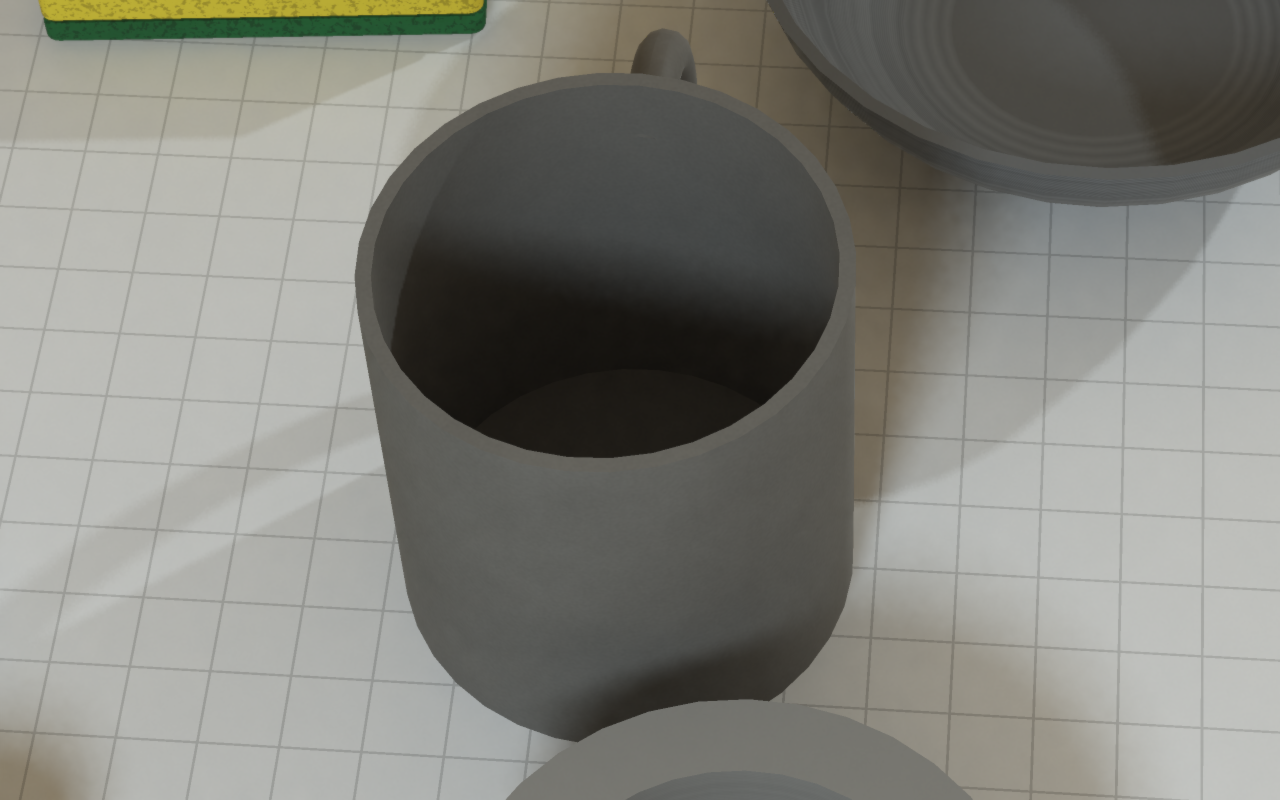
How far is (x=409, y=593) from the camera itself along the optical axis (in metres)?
0.738

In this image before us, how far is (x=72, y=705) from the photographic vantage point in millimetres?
735

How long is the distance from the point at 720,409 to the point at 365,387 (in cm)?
7.6

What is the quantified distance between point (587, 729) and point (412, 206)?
109mm

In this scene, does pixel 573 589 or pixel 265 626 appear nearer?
pixel 573 589

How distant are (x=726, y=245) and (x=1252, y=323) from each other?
12.3cm

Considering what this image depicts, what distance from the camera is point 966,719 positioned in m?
0.724

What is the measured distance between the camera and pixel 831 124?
0.813m

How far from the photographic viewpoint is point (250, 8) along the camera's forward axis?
82.6cm

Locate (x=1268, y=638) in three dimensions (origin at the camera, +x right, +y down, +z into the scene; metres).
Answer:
(0.125, 0.047, 0.732)

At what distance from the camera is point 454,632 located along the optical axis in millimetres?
716

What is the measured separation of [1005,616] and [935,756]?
0.116ft

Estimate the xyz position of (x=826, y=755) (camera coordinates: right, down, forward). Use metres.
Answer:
(0.034, 0.064, 0.666)

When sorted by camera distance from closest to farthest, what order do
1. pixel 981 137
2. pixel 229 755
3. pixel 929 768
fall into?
pixel 929 768
pixel 229 755
pixel 981 137

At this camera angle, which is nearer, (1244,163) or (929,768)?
(929,768)

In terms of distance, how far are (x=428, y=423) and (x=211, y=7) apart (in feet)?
0.662

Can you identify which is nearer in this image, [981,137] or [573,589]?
[573,589]

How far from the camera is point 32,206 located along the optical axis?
31.86 inches

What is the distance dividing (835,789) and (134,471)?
184 millimetres

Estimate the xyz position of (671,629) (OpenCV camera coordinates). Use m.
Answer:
(0.006, 0.043, 0.691)

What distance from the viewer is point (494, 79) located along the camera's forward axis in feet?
2.706

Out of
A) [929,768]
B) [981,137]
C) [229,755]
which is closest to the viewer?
[929,768]

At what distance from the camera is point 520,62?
0.827m
